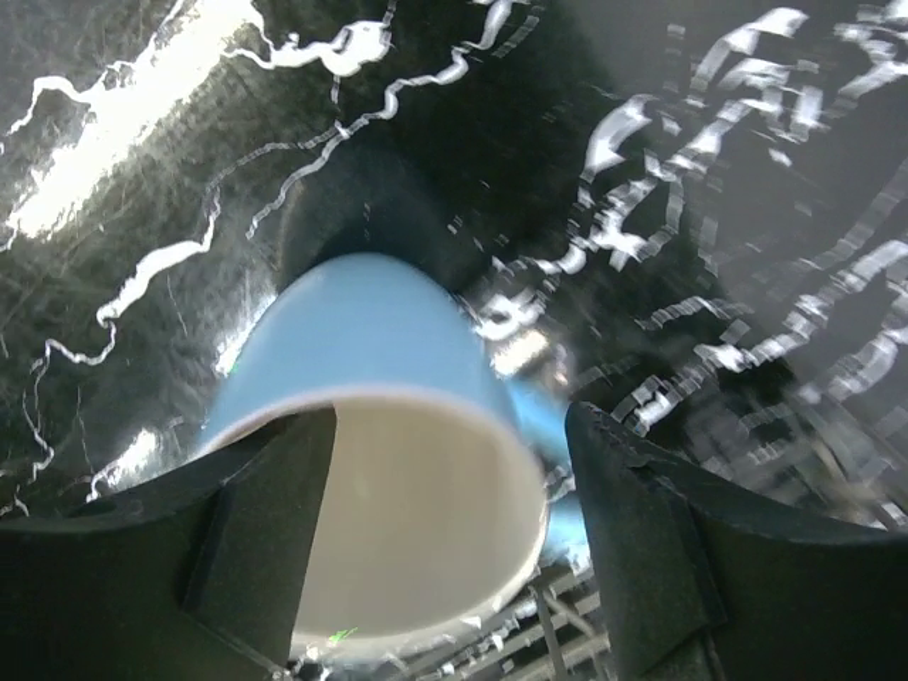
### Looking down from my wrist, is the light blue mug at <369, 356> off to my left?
yes

